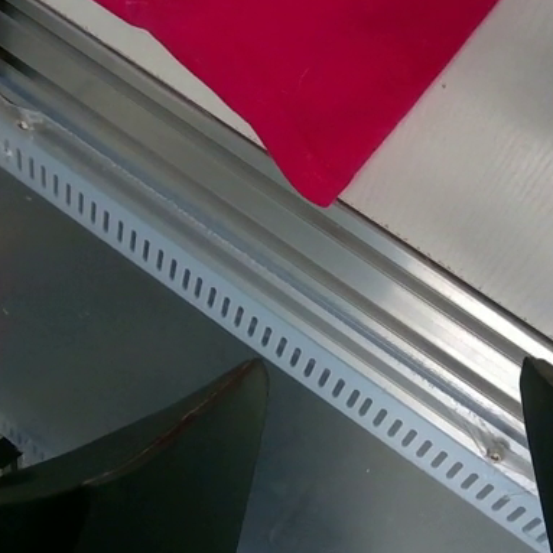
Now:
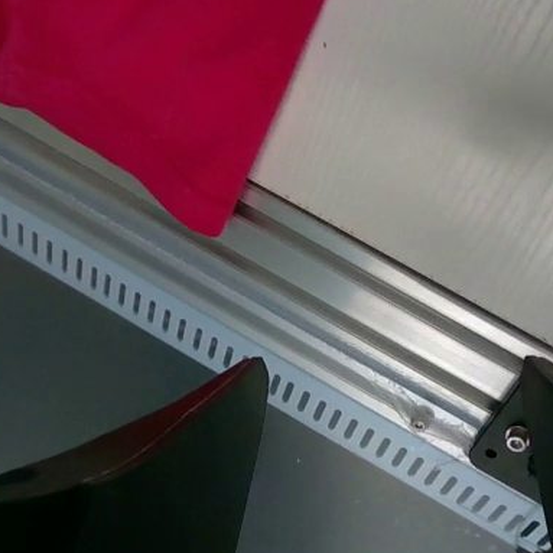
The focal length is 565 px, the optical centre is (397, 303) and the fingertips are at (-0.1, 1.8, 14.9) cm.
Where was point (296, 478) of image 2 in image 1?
[364, 486]
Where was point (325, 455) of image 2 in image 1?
[398, 470]
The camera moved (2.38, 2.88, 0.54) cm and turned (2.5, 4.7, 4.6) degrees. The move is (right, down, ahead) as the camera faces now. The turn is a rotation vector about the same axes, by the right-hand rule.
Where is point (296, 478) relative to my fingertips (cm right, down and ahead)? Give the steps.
Same point in image 1: (364, 486)
Lens distortion: small
With the camera's turn undone = (364, 486) rotated by (-2.5, -4.7, -4.6) degrees = (333, 519)
Shift in y = 519 - 478 = 41 px
Pixels from centre = 519 - 303 = 216 px
Depth = (focal length · move down - pixels from centre · move ahead) / shift = (565 · 2.88 - 216 · 0.54) / 41 = (1627.2 - 116.64) / 41 = 1510.56 / 41 = 36.8 cm
Right of the camera = (x - centre x) · depth / focal length = (296 - 397) · 36.8 / 565 = -6.6 cm
Down from the camera = (y - centre y) · depth / focal length = (478 - 303) · 36.8 / 565 = 11.4 cm
From the fingertips = (right, down, depth) - fingertips = (-6.6, 11.4, 36.8) - (-0.1, 1.8, 14.9) = (-6.5, 9.6, 21.9) cm
Between the fingers? no
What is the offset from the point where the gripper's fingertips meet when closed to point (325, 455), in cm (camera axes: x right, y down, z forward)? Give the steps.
Same point in image 1: (398, 470)
Lens distortion: small
With the camera's turn undone = (398, 470) rotated by (-2.5, -4.7, -4.6) degrees = (366, 499)
Shift in y = 499 - 455 = 44 px
Pixels from centre = 499 - 303 = 196 px
Depth = (focal length · move down - pixels from centre · move ahead) / shift = (565 · 2.88 - 196 · 0.54) / 44 = (1627.2 - 105.84) / 44 = 1521.36 / 44 = 34.6 cm
Right of the camera = (x - centre x) · depth / focal length = (325 - 397) · 34.6 / 565 = -4.4 cm
Down from the camera = (y - centre y) · depth / focal length = (455 - 303) · 34.6 / 565 = 9.3 cm
From the fingertips = (right, down, depth) - fingertips = (-4.4, 9.3, 34.6) - (-0.1, 1.8, 14.9) = (-4.3, 7.5, 19.7) cm
Between the fingers? no
